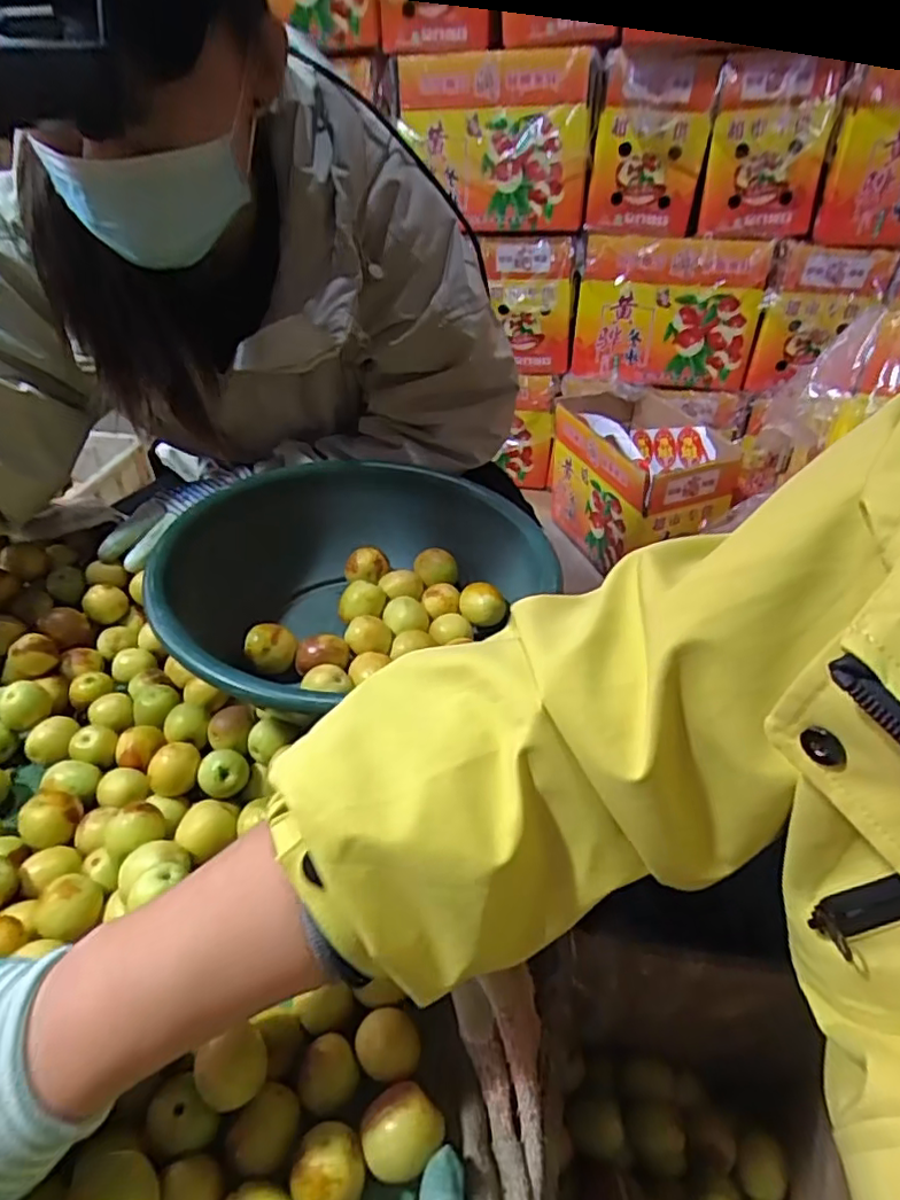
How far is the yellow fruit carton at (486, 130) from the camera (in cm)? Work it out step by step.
Edge pixels: (400, 115), (592, 115)
Physical span ~ 33.1 cm
Span in the image = 592 - 400 = 192 px
Focal length ~ 670 px
Depth = focal length * physical span / span in the image = 670 * 33.1 / 192 = 115.5 cm
